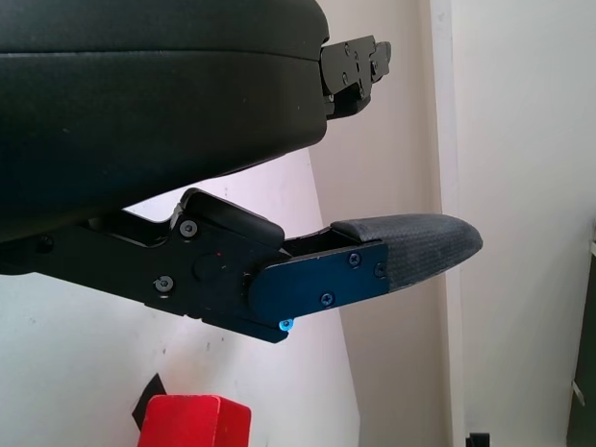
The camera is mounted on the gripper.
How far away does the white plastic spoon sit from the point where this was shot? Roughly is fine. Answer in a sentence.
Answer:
I can't see the white plastic spoon here.
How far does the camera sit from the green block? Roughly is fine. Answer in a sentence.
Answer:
I don't see a green block.
